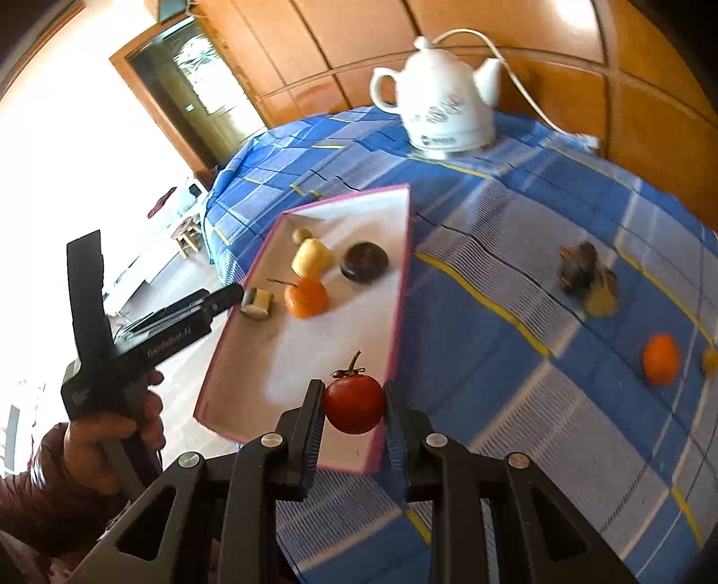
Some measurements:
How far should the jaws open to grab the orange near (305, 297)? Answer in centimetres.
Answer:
Around 4.0 cm.
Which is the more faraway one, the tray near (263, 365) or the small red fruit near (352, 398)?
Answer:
The tray.
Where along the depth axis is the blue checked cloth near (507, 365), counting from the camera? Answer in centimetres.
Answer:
Around 17.9 cm.
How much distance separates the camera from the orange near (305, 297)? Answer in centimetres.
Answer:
Around 25.1 cm.
